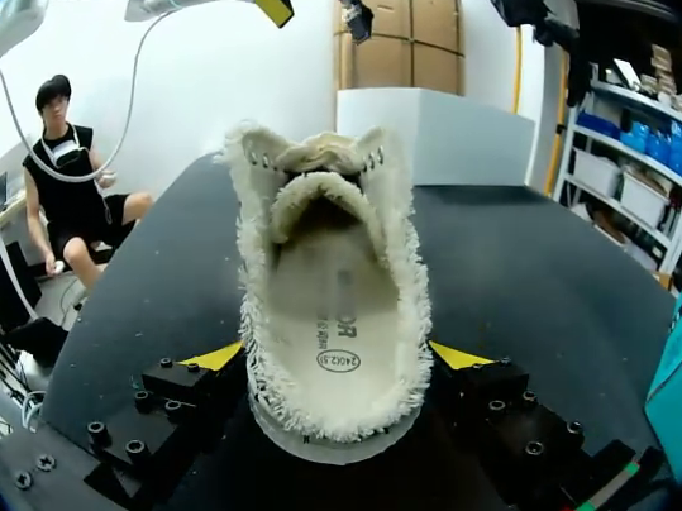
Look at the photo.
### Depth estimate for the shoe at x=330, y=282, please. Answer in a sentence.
The depth at the shoe at x=330, y=282 is 138 mm.

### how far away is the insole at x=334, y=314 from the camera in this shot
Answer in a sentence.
Relative to the camera, the insole at x=334, y=314 sits at a depth of 121 mm.

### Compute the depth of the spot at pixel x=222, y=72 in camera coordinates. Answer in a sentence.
In this image, the depth of the spot at pixel x=222, y=72 is roughly 1083 mm.

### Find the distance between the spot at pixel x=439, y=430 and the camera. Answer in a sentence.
The distance between the lens and the spot at pixel x=439, y=430 is 93 mm.

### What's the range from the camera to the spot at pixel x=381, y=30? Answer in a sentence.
The z-distance from the camera to the spot at pixel x=381, y=30 is 1048 mm.

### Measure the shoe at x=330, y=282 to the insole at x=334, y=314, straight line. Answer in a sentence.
The shoe at x=330, y=282 and the insole at x=334, y=314 sit about 21 mm from each other.

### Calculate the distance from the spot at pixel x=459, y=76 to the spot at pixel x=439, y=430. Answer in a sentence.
A string stretched from the spot at pixel x=459, y=76 to the spot at pixel x=439, y=430 would measure 1812 mm.

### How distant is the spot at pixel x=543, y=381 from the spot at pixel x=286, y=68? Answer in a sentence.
The real-world distance between the spot at pixel x=286, y=68 and the spot at pixel x=543, y=381 is approximately 1550 mm.

